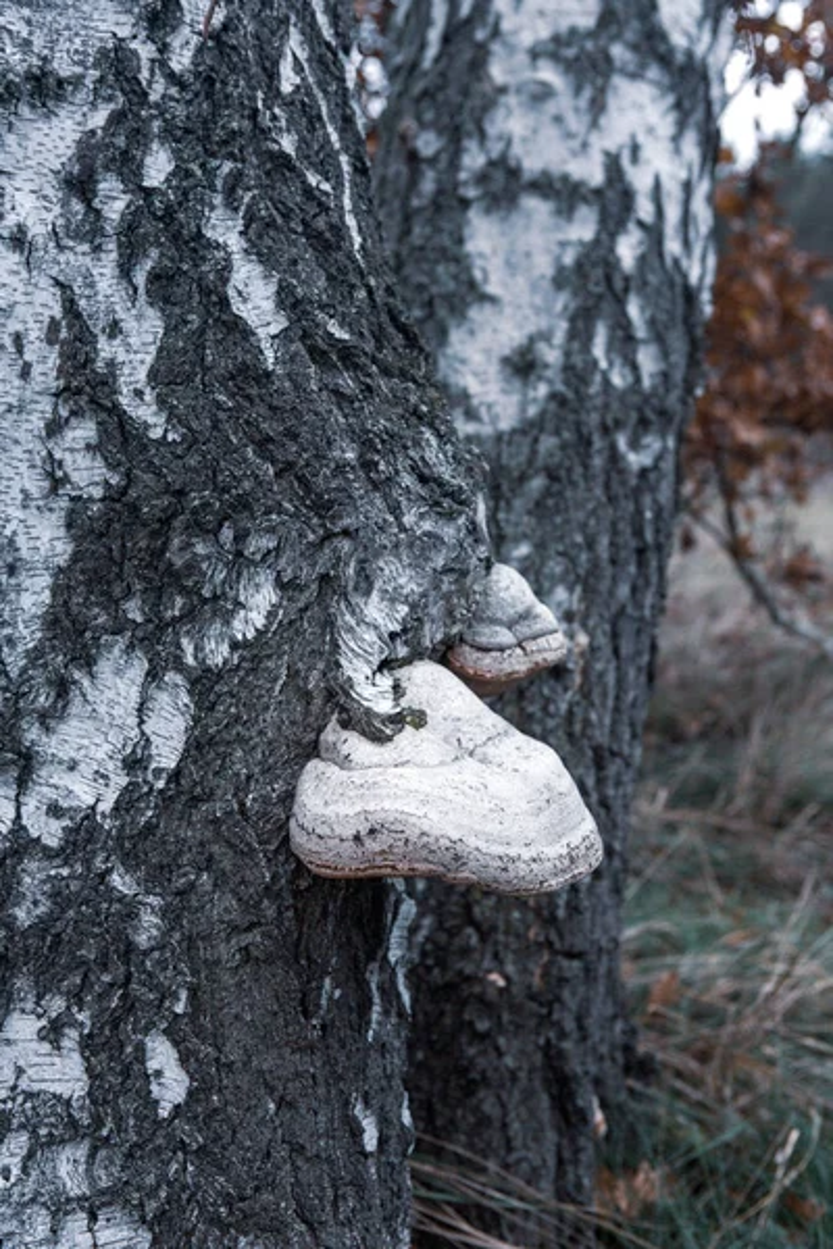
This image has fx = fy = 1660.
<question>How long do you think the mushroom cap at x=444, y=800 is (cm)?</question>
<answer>14.5 cm.</answer>
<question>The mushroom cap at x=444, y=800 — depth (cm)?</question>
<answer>80.5 cm.</answer>
